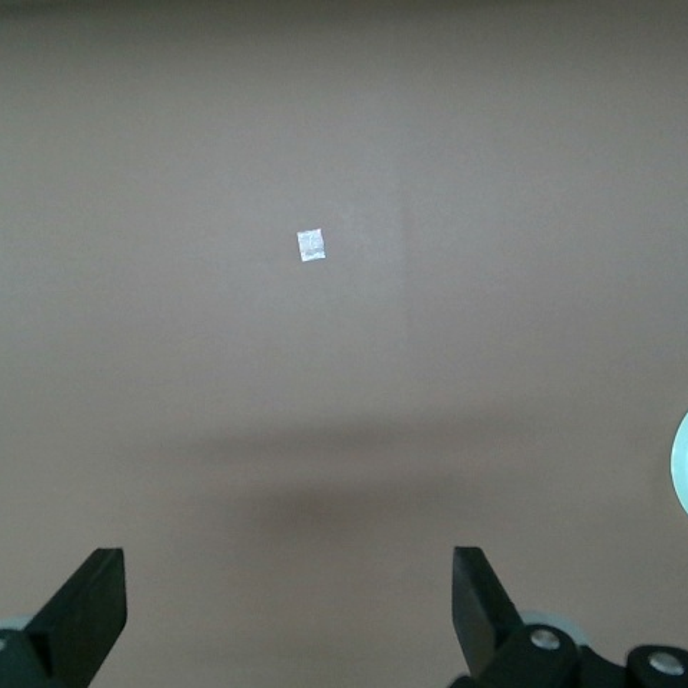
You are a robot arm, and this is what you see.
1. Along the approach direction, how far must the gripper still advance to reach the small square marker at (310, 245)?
404 millimeters.
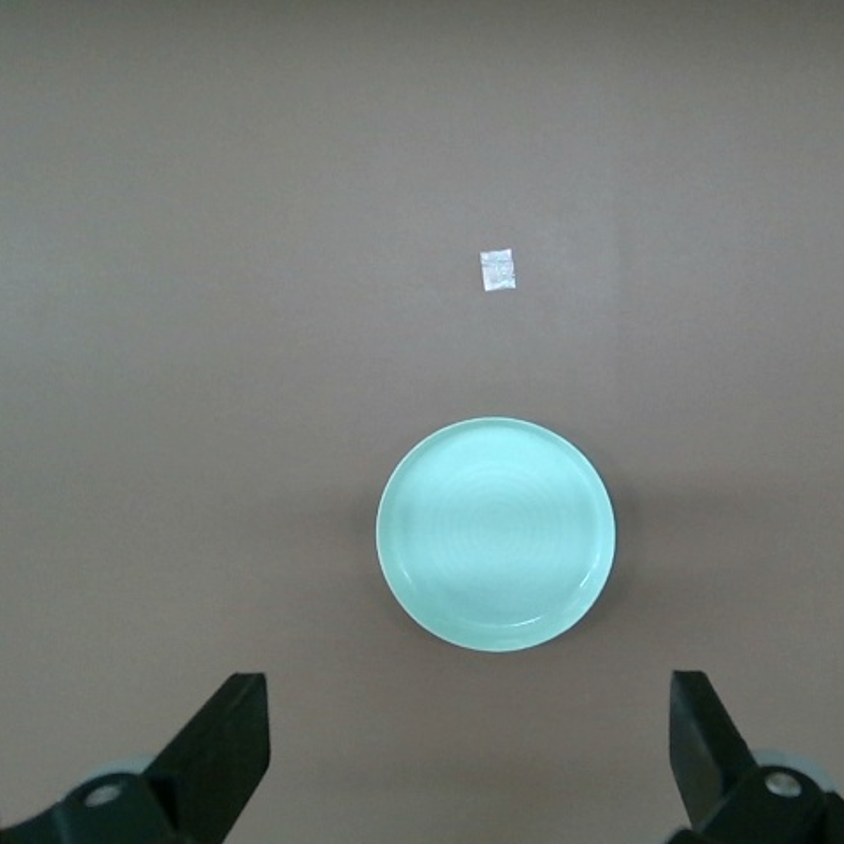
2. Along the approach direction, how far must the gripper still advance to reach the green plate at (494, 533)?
371 millimeters.
